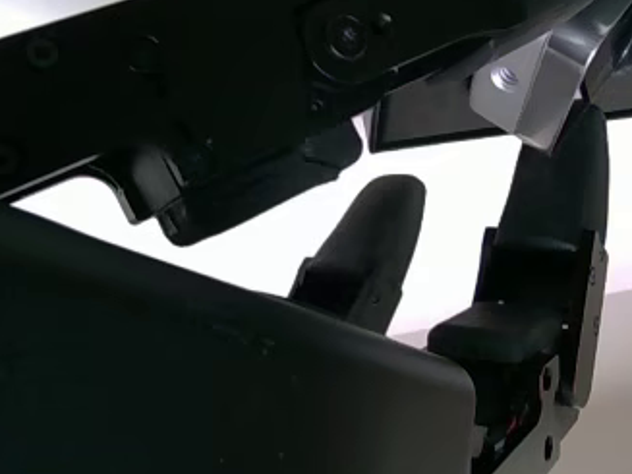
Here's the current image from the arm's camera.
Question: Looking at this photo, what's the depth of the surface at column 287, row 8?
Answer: 87 mm

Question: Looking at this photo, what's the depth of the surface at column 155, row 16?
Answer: 80 mm

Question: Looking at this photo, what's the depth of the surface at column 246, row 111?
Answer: 85 mm

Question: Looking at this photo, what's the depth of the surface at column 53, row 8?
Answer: 184 mm

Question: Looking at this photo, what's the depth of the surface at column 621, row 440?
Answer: 741 mm

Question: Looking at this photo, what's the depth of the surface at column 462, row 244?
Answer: 426 mm

